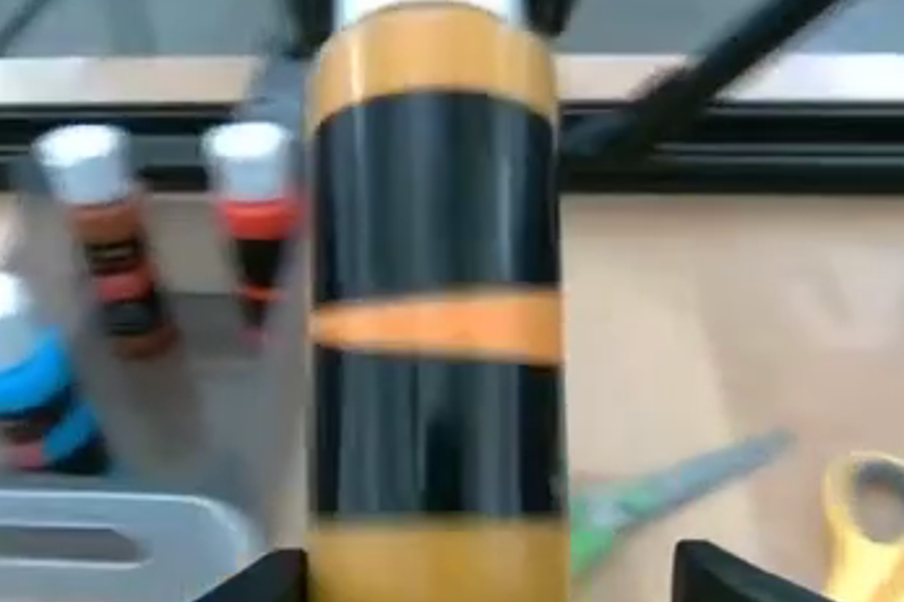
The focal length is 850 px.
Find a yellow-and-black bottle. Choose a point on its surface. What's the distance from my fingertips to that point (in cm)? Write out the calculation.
Where the fingertips would meet: at (489, 573), depth ≈ 11.0 cm
Yellow-and-black bottle: at (431, 340), depth ≈ 9.9 cm
Ahead = object depth - fingertip depth = 9.9 - 11.0 = -1.1 cm
Right of the fingertips ≈ -0.8 cm
Down from the fingertips ≈ -2.9 cm
Distance = √(ahead² + right² + down²) = √((-1.1)² + (-0.8)² + (-2.9)²) = 3.2 cm
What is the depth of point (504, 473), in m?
0.099
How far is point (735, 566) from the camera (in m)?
0.096
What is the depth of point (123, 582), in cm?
29.3
